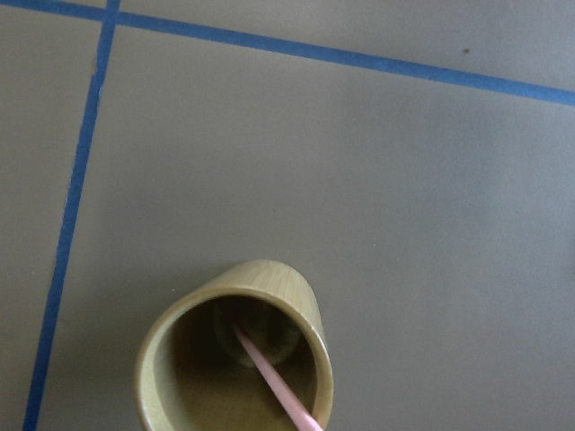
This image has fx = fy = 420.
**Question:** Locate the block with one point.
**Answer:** not in this picture

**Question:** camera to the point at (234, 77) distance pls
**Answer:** 11.9 inches

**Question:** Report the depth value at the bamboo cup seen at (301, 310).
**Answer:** 6.9 inches

